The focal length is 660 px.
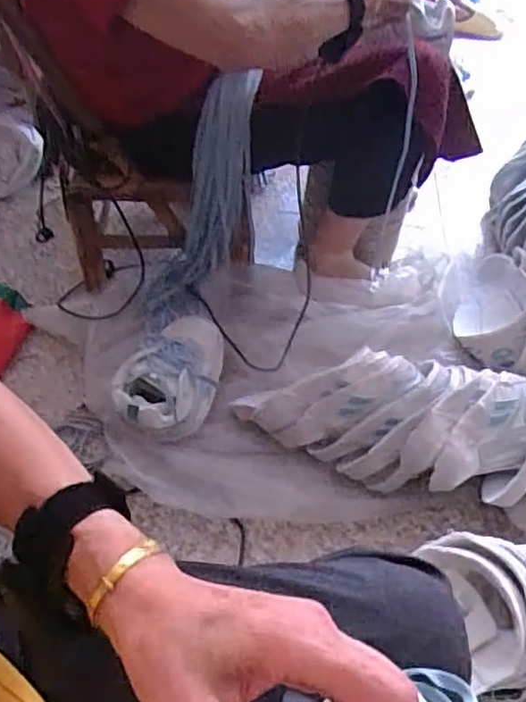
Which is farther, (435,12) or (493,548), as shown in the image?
(435,12)

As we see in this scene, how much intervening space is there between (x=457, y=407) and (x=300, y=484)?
24.4 centimetres

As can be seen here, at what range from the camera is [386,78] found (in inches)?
34.69

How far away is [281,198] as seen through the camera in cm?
133.3

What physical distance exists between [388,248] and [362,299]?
0.130 metres

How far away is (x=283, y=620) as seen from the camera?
0.280 m

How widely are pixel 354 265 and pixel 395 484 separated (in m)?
0.400

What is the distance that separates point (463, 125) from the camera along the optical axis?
101.4 centimetres

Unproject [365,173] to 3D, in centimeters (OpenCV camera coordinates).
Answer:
(16.9, -29.1, 106.5)

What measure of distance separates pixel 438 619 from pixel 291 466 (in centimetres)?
54.4

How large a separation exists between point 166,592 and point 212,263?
822 mm

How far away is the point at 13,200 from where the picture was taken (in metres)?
1.224

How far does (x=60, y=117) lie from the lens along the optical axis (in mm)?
930

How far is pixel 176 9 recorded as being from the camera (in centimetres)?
68.3

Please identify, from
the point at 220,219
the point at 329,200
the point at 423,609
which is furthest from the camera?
the point at 329,200

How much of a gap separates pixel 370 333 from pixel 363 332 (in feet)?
0.042

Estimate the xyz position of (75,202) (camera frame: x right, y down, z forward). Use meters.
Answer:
(-0.292, -0.232, 1.012)

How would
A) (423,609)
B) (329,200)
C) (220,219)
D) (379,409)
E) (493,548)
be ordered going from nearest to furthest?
(423,609) → (493,548) → (379,409) → (220,219) → (329,200)

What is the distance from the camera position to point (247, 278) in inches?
42.14

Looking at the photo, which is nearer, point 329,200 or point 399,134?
point 399,134

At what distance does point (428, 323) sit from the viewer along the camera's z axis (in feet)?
3.642

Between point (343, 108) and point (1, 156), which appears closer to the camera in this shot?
point (343, 108)

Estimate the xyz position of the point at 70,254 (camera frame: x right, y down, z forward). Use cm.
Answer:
(-35.0, -17.4, 118.2)
